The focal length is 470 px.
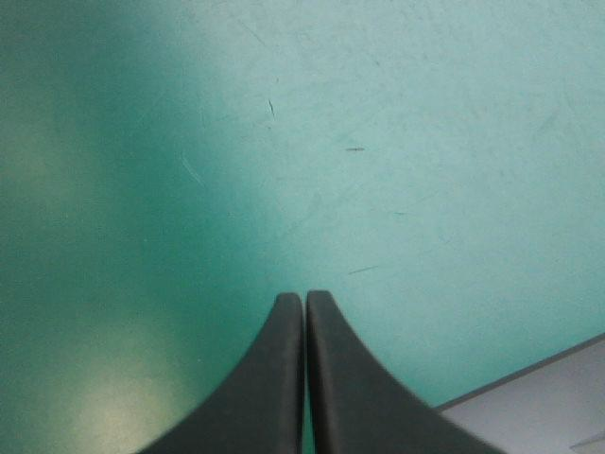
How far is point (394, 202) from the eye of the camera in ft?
0.741

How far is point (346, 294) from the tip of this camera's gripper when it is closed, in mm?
100

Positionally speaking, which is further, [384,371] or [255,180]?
[255,180]

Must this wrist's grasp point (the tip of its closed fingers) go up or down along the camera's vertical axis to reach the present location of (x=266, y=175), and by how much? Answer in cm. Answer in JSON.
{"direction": "up", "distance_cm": 4.6}

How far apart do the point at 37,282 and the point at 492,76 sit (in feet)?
0.805

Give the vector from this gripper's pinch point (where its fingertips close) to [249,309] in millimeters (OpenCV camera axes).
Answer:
(-25, 18, 99)

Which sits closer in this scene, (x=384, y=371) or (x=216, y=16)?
(x=384, y=371)

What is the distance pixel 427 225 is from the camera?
22.3cm

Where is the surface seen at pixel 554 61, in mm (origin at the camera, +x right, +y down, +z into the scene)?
(128, -72, 238)

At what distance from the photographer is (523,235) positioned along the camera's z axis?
0.220m

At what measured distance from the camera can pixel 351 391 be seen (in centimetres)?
7.4

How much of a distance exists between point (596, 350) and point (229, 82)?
0.213m

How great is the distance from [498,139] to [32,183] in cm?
23.3

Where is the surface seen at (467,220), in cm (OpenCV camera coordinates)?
(8.0, 0.8, 22.2)

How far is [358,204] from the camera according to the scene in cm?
22.7

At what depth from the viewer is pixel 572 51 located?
239 mm

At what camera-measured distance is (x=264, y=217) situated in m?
0.228

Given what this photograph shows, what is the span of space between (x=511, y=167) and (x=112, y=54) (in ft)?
0.699

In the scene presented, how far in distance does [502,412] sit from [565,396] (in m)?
0.028

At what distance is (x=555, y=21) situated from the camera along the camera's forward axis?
24.3 centimetres

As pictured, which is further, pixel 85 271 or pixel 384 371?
pixel 85 271

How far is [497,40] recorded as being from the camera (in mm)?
242

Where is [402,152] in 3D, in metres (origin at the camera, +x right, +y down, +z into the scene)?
(0.051, -0.025, 0.231)

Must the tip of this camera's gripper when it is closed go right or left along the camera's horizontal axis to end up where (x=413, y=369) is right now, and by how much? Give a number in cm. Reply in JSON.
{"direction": "right", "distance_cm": 4.9}

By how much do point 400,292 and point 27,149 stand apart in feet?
0.654
